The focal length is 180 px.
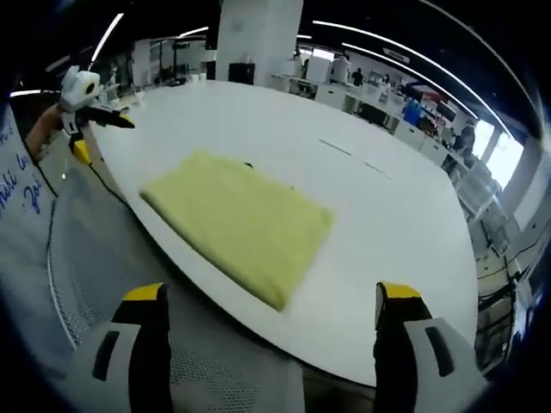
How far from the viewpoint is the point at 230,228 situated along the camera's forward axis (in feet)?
0.952

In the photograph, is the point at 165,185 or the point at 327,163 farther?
the point at 327,163

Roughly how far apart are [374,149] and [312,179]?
430 mm

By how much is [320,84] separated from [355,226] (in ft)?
7.827

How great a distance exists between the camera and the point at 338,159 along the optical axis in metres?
0.517

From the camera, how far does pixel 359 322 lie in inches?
8.17

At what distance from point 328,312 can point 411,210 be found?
38.9 cm

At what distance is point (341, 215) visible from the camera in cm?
35.4

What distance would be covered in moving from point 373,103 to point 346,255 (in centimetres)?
238.0

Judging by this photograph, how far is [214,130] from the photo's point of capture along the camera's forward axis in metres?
0.553

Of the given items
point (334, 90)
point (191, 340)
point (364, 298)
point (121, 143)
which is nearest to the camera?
point (191, 340)

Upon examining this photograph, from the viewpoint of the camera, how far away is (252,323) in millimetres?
199

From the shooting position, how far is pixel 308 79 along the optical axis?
204.3 cm

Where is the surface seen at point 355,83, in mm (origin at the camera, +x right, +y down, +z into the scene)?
(2724, -4062, 4542)

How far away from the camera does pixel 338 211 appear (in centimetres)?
36.2

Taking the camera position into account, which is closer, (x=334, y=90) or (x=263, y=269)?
(x=263, y=269)

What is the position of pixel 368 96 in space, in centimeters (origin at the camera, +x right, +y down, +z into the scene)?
(122.0, -140.9, 178.0)
